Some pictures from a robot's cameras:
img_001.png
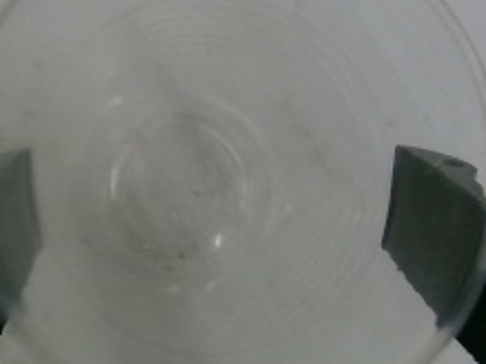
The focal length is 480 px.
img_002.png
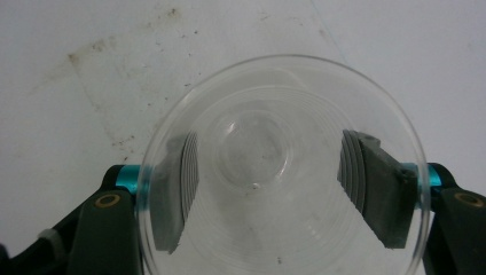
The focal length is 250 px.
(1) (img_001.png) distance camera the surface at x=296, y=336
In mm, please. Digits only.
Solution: 157
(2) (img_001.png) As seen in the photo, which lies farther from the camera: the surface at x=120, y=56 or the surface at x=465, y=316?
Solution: surface at x=120, y=56
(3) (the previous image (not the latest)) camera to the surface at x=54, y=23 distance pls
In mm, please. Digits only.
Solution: 146
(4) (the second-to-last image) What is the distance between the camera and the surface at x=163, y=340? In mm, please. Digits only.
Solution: 148
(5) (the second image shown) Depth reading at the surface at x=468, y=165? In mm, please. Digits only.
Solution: 165
